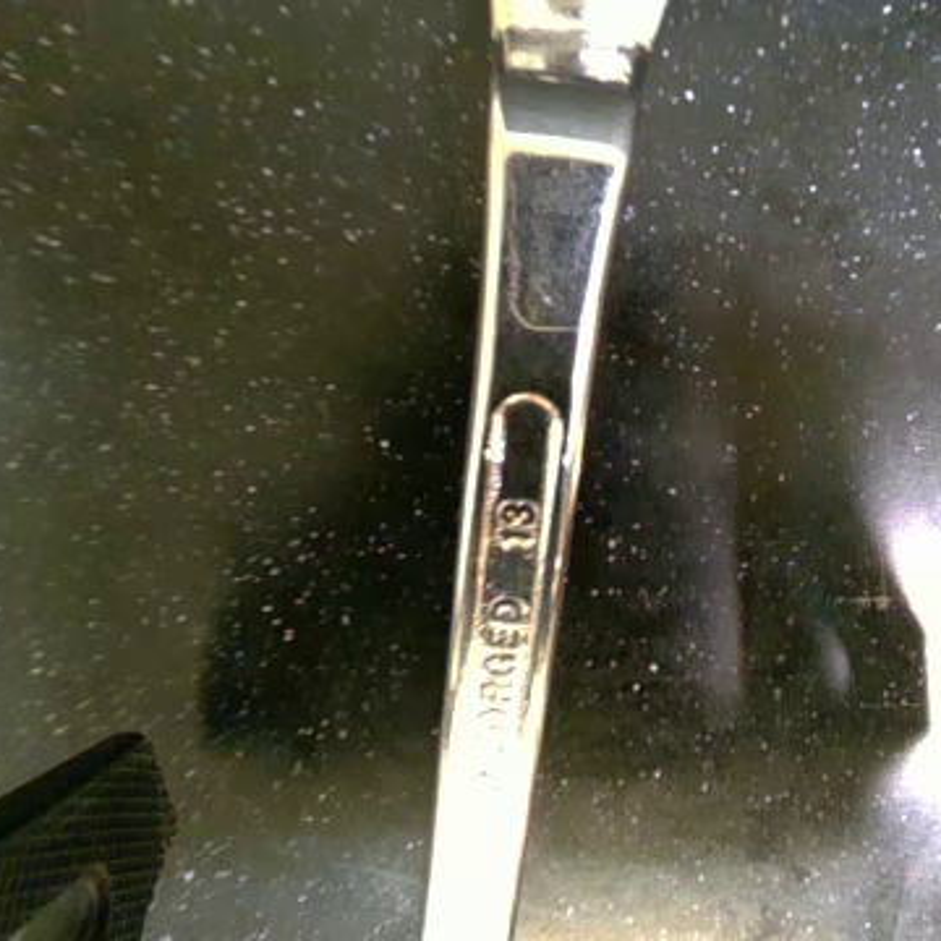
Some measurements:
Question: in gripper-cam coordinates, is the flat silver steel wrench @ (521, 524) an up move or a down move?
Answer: Up, toward the flat silver steel wrench @ (521, 524).

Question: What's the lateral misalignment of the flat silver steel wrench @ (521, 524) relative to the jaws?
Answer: It comes to 0.005 meters left.

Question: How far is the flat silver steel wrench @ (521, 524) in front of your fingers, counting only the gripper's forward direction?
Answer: About 0.017 meters, forward only.

